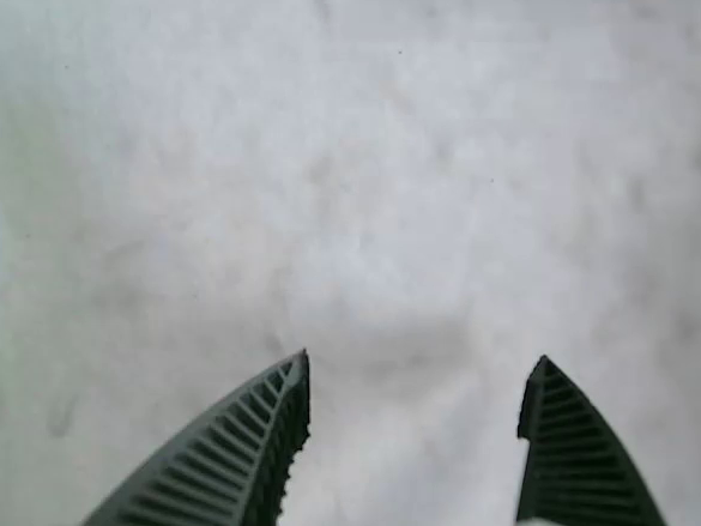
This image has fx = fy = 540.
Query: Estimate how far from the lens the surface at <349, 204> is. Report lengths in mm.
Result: Its depth is about 128 millimetres.
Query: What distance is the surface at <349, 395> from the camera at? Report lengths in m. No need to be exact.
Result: 0.13 metres or so.
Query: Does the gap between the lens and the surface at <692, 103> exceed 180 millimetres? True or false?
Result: False
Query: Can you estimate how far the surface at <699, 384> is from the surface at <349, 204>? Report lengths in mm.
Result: I'd say 88 millimetres.
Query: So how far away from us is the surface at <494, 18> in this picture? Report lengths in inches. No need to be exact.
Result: About 5 inches.
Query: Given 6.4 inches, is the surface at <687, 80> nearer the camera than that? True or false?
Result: True
